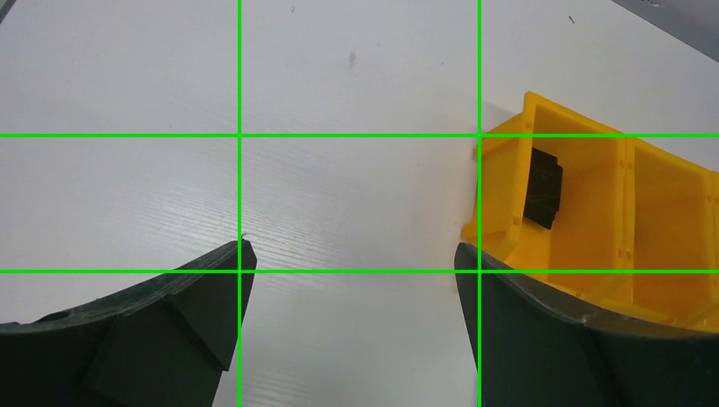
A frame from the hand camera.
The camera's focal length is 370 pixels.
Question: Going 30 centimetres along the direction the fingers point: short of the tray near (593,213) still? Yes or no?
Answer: No

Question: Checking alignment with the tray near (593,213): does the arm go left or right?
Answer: Right

